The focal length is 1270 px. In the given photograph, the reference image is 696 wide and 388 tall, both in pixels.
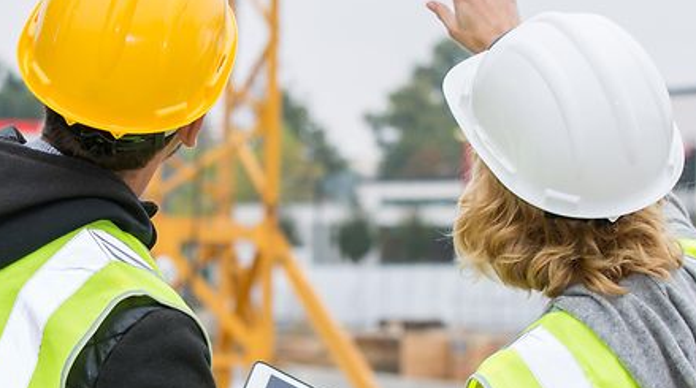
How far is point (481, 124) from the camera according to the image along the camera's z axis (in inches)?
61.1

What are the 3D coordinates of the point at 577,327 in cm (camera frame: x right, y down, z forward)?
(25, 15, 142)

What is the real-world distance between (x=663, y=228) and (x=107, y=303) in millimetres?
668

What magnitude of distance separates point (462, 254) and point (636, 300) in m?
0.22

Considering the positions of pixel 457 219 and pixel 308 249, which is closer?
pixel 457 219

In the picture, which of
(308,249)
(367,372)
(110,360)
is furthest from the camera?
(308,249)

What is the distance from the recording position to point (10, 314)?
1.33m

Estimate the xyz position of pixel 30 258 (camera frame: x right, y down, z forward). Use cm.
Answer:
(-34, 7, 134)

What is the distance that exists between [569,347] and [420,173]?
252 ft

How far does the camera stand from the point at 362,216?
5324 centimetres

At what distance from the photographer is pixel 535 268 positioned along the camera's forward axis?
4.86 ft

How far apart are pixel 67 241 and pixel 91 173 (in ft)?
0.27

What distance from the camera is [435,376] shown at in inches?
994

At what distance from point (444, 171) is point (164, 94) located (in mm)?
72709

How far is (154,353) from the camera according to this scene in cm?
127

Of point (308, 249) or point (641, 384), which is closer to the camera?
point (641, 384)

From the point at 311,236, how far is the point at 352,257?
6.09 meters

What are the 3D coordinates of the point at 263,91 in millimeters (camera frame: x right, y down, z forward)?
(-1198, -1468, 18137)

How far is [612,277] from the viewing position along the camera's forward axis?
1.47 meters

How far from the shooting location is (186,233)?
17618mm

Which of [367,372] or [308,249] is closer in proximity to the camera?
[367,372]

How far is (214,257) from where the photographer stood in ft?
60.0

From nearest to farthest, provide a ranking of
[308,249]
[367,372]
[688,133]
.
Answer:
[367,372]
[688,133]
[308,249]
